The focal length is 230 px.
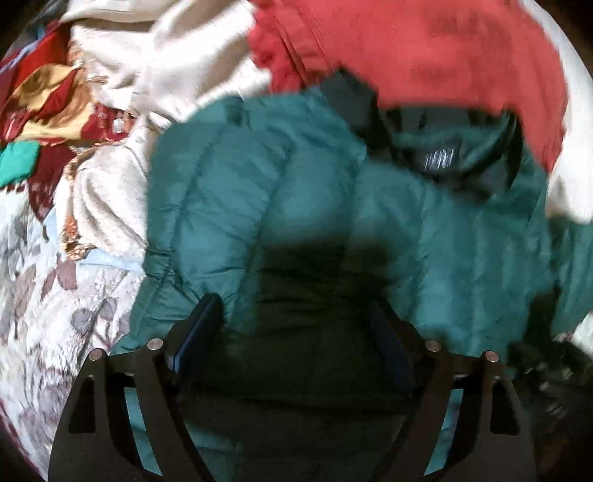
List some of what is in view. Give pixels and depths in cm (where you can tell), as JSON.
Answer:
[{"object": "red garment", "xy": [426, 51]}, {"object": "teal quilted puffer jacket", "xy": [296, 207], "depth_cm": 13.2}, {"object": "floral bed cover", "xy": [48, 296]}, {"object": "cream garment", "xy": [155, 74], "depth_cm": 16.7}, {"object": "red patterned cloth", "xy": [48, 99]}]

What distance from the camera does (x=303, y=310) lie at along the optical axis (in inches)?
4.60

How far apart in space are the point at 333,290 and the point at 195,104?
0.237 meters

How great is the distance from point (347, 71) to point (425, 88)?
0.223 feet

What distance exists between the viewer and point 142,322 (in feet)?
0.344

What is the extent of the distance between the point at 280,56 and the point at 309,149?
0.122 metres

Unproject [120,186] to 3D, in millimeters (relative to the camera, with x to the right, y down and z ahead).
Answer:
(-153, -50, 151)

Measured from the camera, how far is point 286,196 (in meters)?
0.134

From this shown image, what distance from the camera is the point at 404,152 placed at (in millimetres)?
174

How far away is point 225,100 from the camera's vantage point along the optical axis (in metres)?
0.168

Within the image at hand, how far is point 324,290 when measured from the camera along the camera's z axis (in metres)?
0.123

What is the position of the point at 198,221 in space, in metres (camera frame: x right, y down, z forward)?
(-0.056, -0.013, 0.123)

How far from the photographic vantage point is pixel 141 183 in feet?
0.533

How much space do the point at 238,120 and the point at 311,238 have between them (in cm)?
11.6

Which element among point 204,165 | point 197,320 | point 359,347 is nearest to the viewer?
point 197,320

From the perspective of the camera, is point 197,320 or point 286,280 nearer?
point 197,320

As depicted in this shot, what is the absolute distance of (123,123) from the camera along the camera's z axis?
0.809 feet

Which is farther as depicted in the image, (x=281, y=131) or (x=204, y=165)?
(x=281, y=131)
